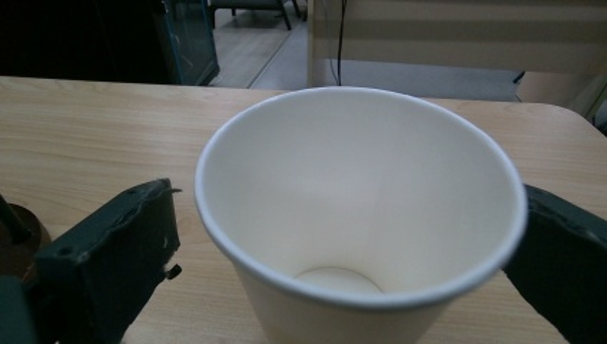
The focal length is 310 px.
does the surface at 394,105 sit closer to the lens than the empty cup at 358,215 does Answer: Yes
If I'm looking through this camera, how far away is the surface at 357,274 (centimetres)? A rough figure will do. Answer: ~15 centimetres
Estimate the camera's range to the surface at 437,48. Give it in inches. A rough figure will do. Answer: ~50 inches
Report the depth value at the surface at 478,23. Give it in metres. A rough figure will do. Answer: ~1.20 metres
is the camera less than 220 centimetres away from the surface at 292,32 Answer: No
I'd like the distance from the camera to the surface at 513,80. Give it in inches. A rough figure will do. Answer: ~79 inches
